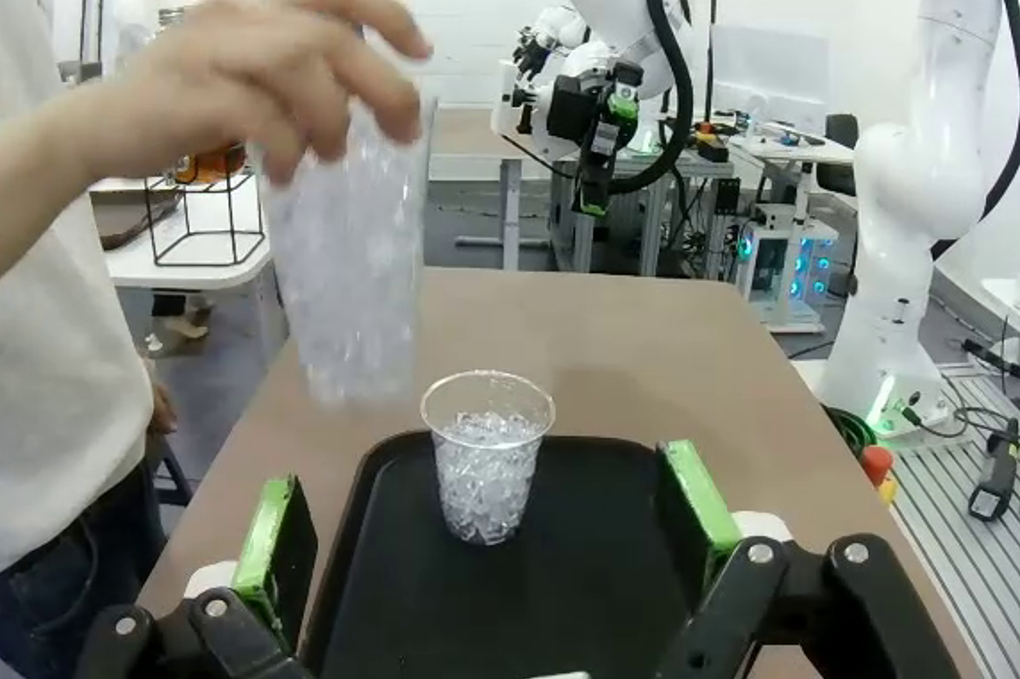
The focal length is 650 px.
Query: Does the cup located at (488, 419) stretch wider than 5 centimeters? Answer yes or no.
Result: yes
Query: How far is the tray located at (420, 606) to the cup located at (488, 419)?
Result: 14.5 centimeters
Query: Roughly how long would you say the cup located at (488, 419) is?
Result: 12.2 centimeters
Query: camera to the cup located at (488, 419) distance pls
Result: 46.6 centimeters
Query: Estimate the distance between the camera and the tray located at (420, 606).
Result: 38.8 centimeters
